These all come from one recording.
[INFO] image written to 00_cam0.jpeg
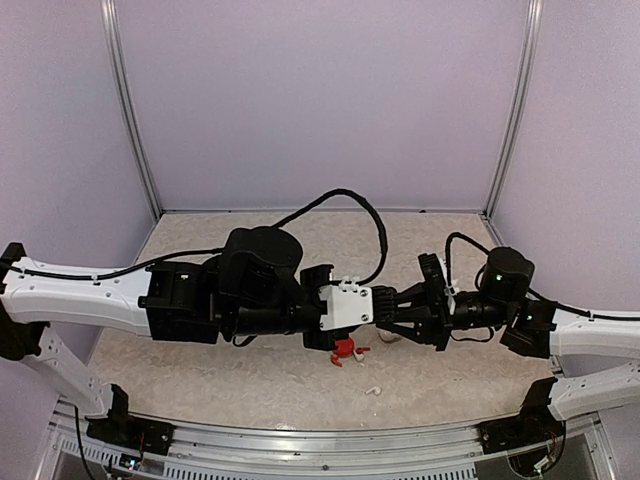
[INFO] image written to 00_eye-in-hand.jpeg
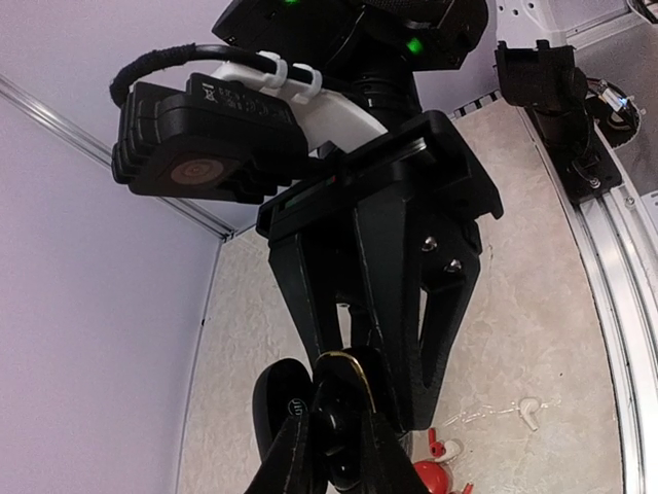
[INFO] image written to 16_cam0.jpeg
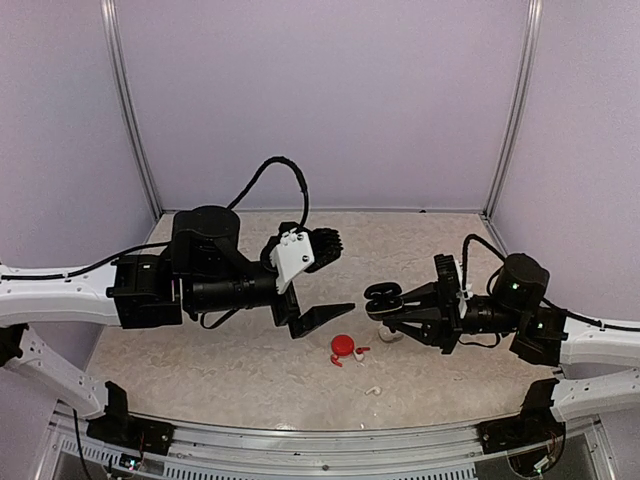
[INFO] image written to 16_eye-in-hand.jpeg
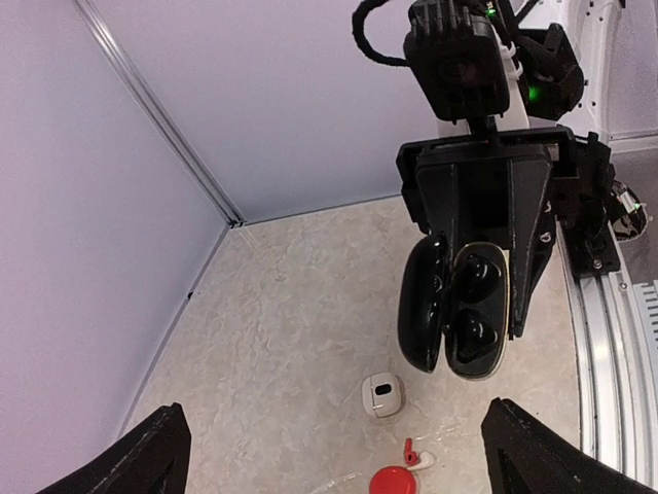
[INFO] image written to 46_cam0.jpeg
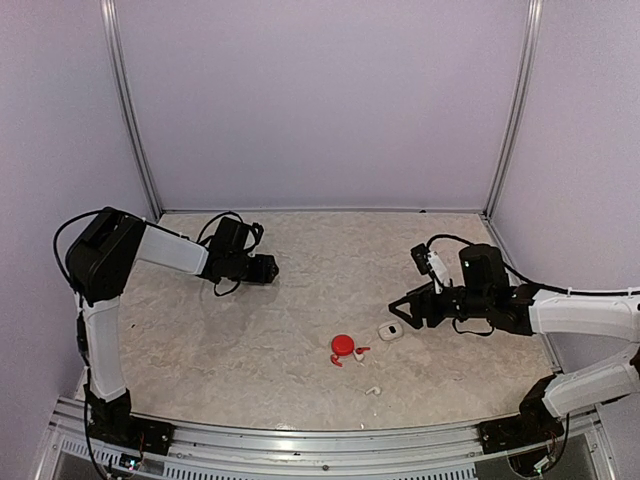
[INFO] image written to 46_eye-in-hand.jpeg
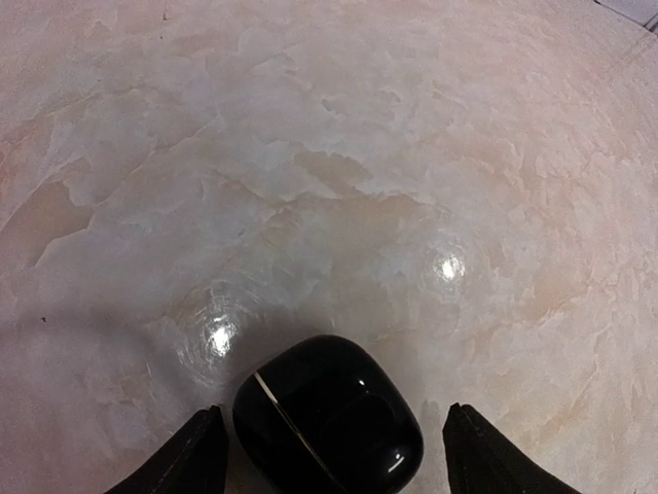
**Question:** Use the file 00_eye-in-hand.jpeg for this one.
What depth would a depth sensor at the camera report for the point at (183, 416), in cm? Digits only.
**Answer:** 67.0

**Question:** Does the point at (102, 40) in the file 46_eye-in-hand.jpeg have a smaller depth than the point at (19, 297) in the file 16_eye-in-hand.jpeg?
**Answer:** Yes.

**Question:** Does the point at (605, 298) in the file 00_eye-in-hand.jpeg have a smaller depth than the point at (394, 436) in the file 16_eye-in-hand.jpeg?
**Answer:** Yes.

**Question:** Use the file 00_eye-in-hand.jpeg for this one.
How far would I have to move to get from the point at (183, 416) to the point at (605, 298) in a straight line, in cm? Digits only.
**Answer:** 76.2

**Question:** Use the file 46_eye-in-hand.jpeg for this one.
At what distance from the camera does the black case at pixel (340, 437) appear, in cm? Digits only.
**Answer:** 8.4

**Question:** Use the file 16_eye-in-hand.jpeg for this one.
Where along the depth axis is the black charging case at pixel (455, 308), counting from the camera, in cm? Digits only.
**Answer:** 12.9

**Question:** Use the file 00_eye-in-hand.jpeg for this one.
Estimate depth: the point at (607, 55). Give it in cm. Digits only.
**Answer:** 36.7

